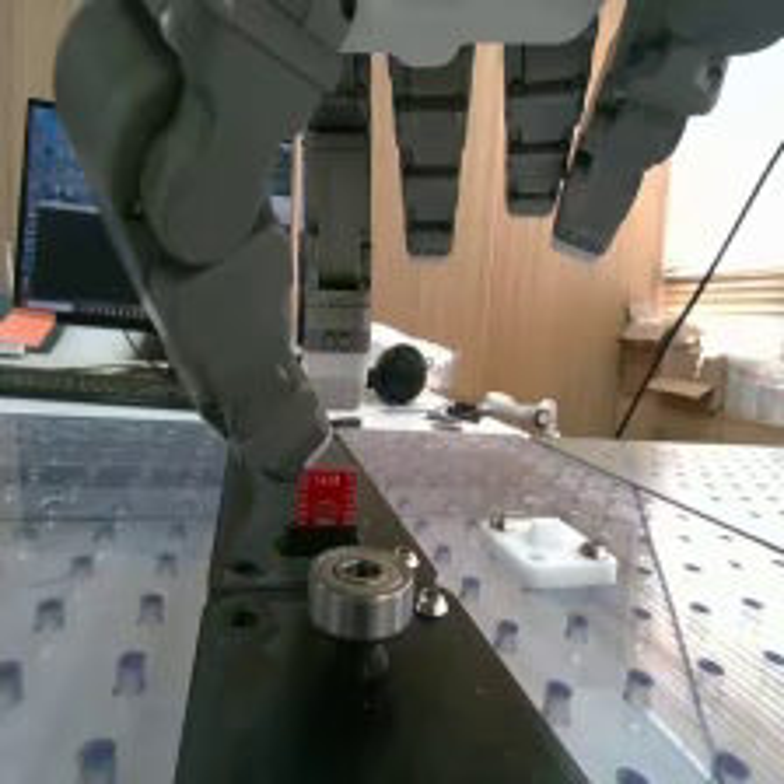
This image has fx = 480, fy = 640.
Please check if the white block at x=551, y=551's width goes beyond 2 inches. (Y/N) N
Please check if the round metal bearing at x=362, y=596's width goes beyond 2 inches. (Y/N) N
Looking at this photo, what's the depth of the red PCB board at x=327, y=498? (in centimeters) 15.6
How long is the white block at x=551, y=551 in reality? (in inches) 1.7
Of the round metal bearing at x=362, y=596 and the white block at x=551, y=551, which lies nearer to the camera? round metal bearing
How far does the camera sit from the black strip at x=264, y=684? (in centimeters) 9.7
